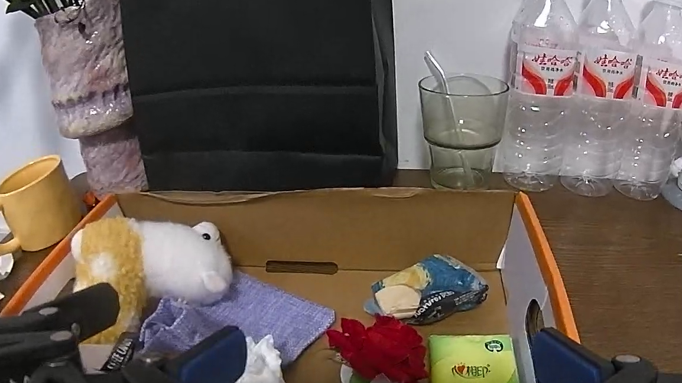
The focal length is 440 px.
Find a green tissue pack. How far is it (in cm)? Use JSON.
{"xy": [473, 382], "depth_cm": 22.5}
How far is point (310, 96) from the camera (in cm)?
35.1
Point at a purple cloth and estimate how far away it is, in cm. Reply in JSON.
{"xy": [267, 314], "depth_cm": 29.4}
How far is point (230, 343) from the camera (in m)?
0.12
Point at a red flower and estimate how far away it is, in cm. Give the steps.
Location: (385, 350)
Endpoints: (330, 329), (425, 365)
Apparent span = √((425 - 330)² + (365 - 329)²) = 102 px
Actual span ≈ 5.4 cm
Depth = focal length · actual span / apparent span = 440 · 5.4 / 102 = 23.3 cm
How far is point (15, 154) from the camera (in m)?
0.58
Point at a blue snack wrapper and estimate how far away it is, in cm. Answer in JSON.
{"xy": [432, 288], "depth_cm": 28.6}
